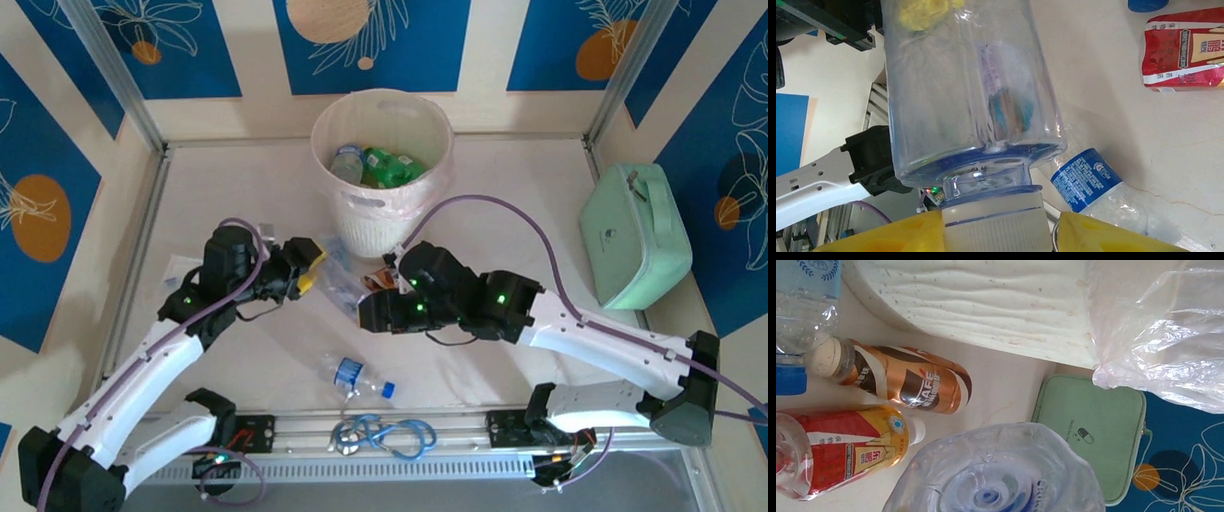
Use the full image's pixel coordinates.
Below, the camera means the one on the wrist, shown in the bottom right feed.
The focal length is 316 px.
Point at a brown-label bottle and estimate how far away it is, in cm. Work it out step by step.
Pixel: (904, 380)
Edge pixels: (882, 397), (896, 347)
Apparent span = √((896 - 882)² + (397 - 347)²) = 52 px
Physical span ≈ 4.6 cm
Depth = focal length × physical span / apparent span = 316 × 4.6 / 52 = 28.0 cm
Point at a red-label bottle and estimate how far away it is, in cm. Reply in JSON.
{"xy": [832, 448], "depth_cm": 21.1}
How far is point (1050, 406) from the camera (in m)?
0.704
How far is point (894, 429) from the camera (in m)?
0.265
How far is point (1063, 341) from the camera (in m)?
0.197
